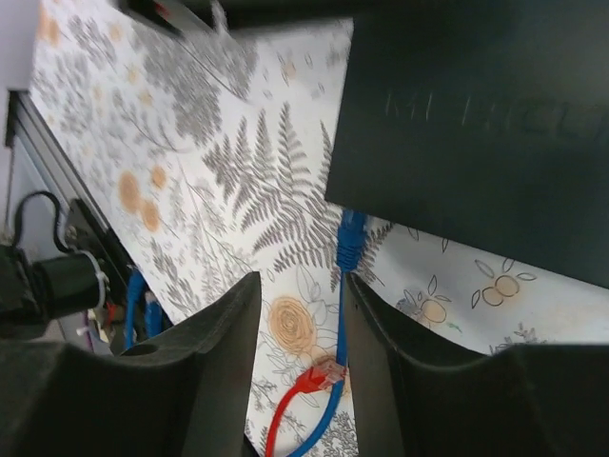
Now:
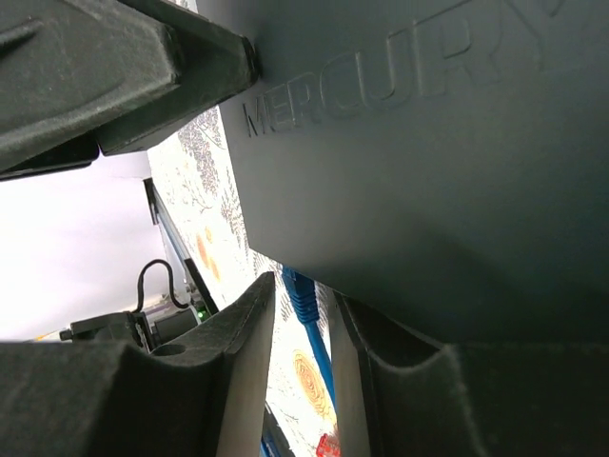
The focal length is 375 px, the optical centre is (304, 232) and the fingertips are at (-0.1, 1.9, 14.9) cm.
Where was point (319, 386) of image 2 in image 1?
[306, 328]
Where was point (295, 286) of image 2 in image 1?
[351, 236]
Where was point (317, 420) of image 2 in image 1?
[287, 358]
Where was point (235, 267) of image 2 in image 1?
[204, 216]
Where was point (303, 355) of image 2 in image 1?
[292, 302]
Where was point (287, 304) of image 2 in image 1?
[292, 255]
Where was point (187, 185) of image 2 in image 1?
[136, 118]
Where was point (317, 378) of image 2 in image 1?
[306, 321]
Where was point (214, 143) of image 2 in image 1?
[230, 91]
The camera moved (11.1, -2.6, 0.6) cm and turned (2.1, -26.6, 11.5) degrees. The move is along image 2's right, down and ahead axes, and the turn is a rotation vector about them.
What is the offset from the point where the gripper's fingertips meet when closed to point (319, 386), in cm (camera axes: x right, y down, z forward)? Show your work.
Same point in image 1: (306, 328)
Lens distortion: small
Corrected for the turn = (306, 328) rotated by (-2.1, 26.6, -11.5) degrees = (519, 335)
Parallax in x = 519 - 319 = 200 px
Pixels from centre = 519 - 304 = 215 px
Depth = (focal length · move right - pixels from centre · move ahead) / parallax = (375 · 11.1 - 215 · 0.6) / 200 = (4162.5 - 129) / 200 = 4033.5 / 200 = 20.2 cm
Right of the camera = (x - centre x) · depth / focal length = (319 - 304) · 20.2 / 375 = 0.8 cm
Down from the camera = (y - centre y) · depth / focal length = (386 - 232) · 20.2 / 375 = 8.3 cm
Offset = (right, down, depth) - fingertips = (0.8, 8.3, 20.2) - (-0.1, 1.9, 14.9) = (0.9, 6.4, 5.3) cm
Is that point where the fingertips would close? no
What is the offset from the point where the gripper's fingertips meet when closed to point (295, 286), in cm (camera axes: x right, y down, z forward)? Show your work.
Same point in image 1: (351, 236)
Lens distortion: small
Corrected for the turn = (351, 236) rotated by (-2.1, 26.6, -11.5) degrees = (555, 221)
Parallax in x = 555 - 295 = 260 px
Pixels from centre = 555 - 304 = 251 px
Depth = (focal length · move right - pixels from centre · move ahead) / parallax = (375 · 11.1 - 251 · 0.6) / 260 = (4162.5 - 150.6) / 260 = 4011.9 / 260 = 15.4 cm
Right of the camera = (x - centre x) · depth / focal length = (295 - 304) · 15.4 / 375 = -0.4 cm
Down from the camera = (y - centre y) · depth / focal length = (286 - 232) · 15.4 / 375 = 2.2 cm
Offset = (right, down, depth) - fingertips = (-0.4, 2.2, 15.4) - (-0.1, 1.9, 14.9) = (-0.3, 0.3, 0.5) cm
Is that point where the fingertips would close? yes
